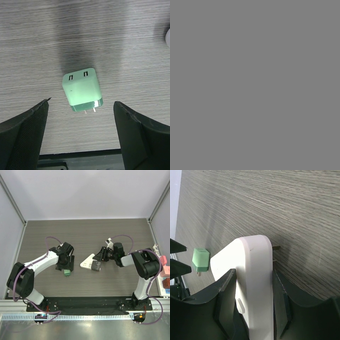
i need the depth for the white socket at (254, 278)
I need it in cm. Use a full sentence.
The distance from the camera to the white socket at (254, 278) is 13.2cm.
What's the distance between pixel (265, 339) and pixel (239, 233) in cm? Use a full sentence.
A string stretched from pixel (265, 339) to pixel (239, 233) would measure 14.6cm.
I want the one farther from the camera, pixel (265, 339) or pixel (250, 212). Use a full sentence.
Out of pixel (265, 339) and pixel (250, 212), the one further from the camera is pixel (250, 212).
what is distance of pixel (293, 220) to the camera
I need it in cm. Use a full sentence.
Looking through the camera, pixel (293, 220) is about 14.8cm away.
Camera distance of pixel (239, 233) in cm? Use a full sentence.
The range from the camera to pixel (239, 233) is 22.8cm.
